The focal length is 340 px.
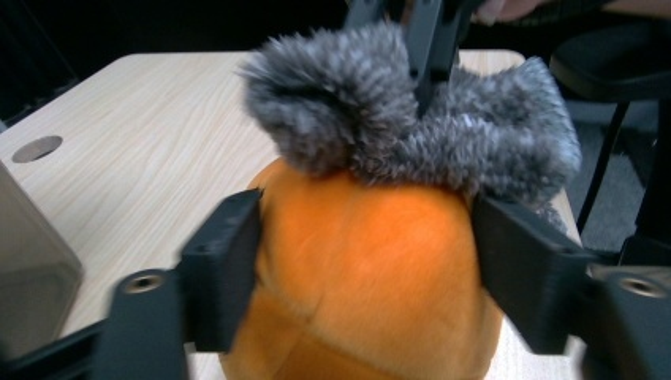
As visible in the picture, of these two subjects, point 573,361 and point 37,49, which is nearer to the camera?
point 573,361

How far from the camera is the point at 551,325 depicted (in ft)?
0.226

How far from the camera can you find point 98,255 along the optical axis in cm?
25.6

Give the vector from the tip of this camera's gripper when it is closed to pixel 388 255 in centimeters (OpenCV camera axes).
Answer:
(0.5, 1.0, -2.1)

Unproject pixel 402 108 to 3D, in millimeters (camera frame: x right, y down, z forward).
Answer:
(18, -22, 91)

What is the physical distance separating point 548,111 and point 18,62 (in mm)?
2655

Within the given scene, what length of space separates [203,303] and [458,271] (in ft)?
0.191

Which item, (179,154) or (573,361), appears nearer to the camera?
(573,361)

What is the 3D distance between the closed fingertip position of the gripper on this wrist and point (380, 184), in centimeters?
1.5

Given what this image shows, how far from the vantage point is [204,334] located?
70 millimetres

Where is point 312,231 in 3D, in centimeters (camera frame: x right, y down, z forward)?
(-0.7, 1.2, 9.9)

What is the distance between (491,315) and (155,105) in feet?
1.452

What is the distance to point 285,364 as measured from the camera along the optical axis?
0.093 m

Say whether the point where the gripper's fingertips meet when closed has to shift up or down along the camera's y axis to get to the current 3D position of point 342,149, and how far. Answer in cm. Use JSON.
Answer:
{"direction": "up", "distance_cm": 1.8}

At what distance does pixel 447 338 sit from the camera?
9.4cm

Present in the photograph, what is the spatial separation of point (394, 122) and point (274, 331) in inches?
2.40

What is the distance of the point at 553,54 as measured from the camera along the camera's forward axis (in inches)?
12.02

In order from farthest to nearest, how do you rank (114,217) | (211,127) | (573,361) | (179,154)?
(211,127), (179,154), (114,217), (573,361)

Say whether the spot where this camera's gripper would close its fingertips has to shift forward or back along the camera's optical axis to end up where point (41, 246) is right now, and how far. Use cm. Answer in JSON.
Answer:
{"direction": "forward", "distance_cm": 9.8}

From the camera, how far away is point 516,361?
17.4cm

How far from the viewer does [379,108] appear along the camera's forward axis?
87 millimetres

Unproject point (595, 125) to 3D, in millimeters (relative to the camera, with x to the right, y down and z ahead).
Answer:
(1023, -253, 1340)

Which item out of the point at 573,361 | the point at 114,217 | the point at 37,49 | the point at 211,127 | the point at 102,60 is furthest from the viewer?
the point at 37,49

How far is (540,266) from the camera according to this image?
0.225 ft

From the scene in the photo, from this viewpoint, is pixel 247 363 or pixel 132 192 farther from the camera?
pixel 132 192

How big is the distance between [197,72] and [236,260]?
0.475m

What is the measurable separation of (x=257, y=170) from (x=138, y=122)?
0.190 metres
